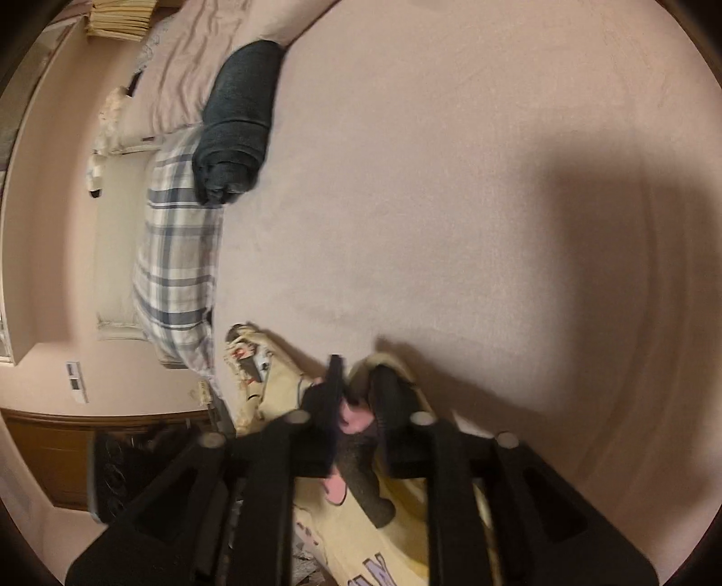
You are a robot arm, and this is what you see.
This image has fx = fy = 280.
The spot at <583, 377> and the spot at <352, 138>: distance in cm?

19.4

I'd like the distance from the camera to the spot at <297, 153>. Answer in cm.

24.4

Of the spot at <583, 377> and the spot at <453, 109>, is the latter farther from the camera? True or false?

True.

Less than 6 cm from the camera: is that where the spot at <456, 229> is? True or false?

False.

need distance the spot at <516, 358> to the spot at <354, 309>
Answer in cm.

10.1

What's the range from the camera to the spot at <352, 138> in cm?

17.3

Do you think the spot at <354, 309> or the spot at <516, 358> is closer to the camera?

spot at <516, 358>

